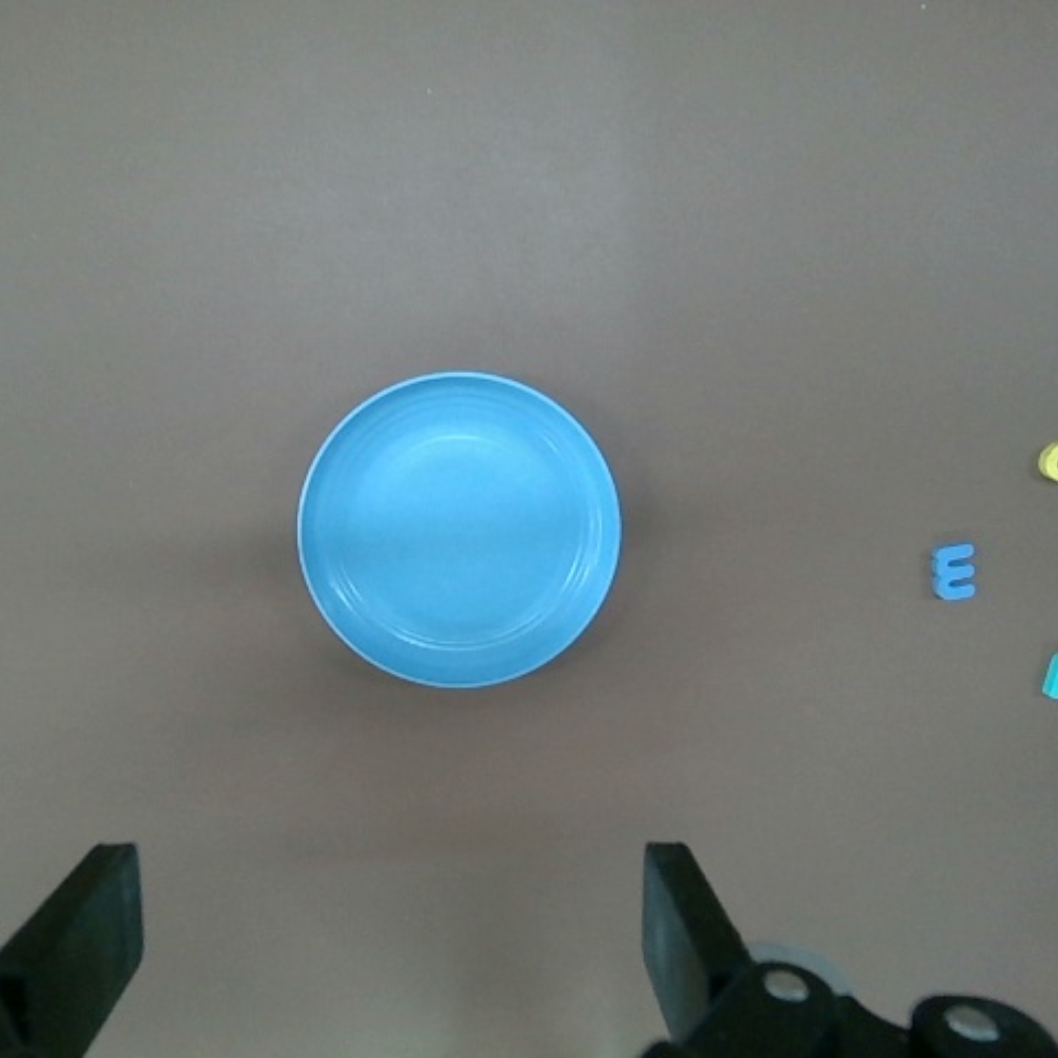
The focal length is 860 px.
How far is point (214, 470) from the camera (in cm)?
53.7
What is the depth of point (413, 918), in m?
0.606
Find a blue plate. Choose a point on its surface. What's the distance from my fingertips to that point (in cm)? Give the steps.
Where the fingertips would meet: at (394, 861), depth ~ 16.4 cm
Blue plate: at (457, 505), depth ~ 53.7 cm
Ahead = object depth - fingertip depth = 53.7 - 16.4 = 37.3 cm
Right of the fingertips ~ 1.6 cm
Down from the fingertips ~ -8.3 cm
Distance = sqrt(ahead**2 + right**2 + down**2) = sqrt(37.3**2 + 1.6**2 + (-8.3)**2) = 38.2 cm
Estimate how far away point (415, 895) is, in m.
0.602
